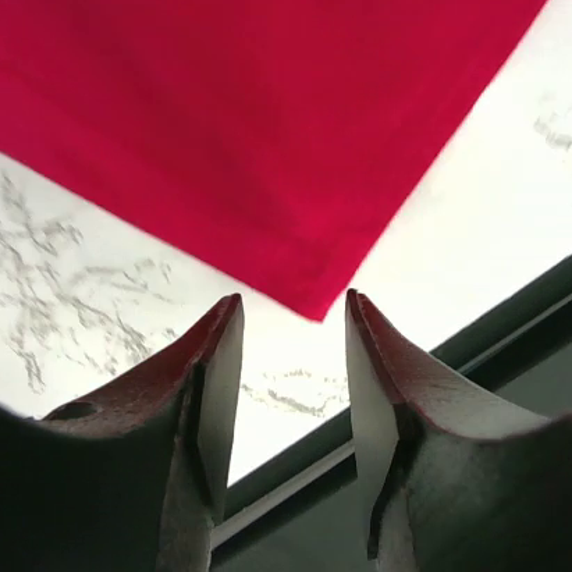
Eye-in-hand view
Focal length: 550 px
What's the fingertip-to-target distance if the target is the red cloth @ x=244, y=77? Tell me briefly.
Answer: Straight-line range from the fingertips to the red cloth @ x=244, y=77: 68 mm.
